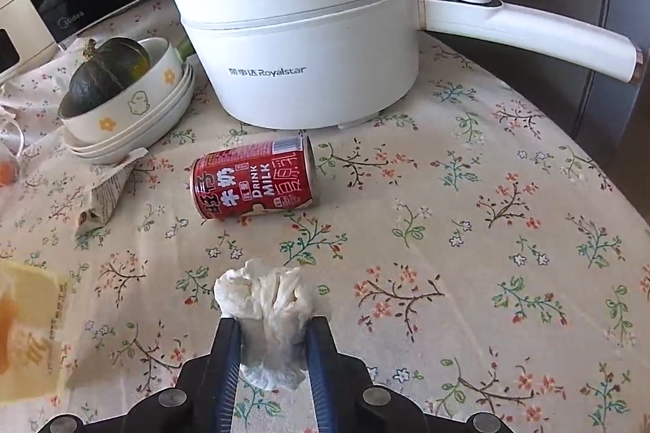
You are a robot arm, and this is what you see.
Which is closest to the camera between the red milk can at pixel [254, 178] and the crumpled white tissue at pixel [269, 308]?
Answer:
the crumpled white tissue
how big is the red milk can at pixel [254, 178] lengthwise
Answer:
~8.6 centimeters
narrower than 10 centimeters, the red milk can at pixel [254, 178]?
Answer:
yes
How far does the camera sit from the white electric pot at pixel [302, 39]?
Answer:
~23.0 centimeters
